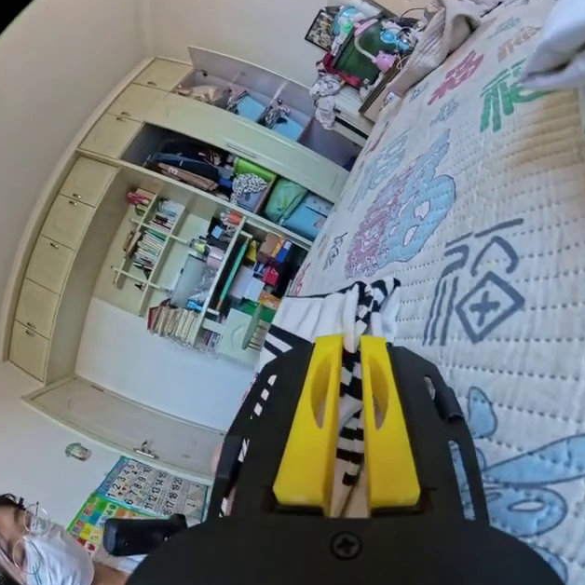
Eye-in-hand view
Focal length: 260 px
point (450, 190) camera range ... 0.2m
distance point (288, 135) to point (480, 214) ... 2.9m
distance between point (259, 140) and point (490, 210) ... 2.7m
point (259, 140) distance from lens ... 2.4m
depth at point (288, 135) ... 2.5m
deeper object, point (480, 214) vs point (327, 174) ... point (327, 174)
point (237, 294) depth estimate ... 2.6m
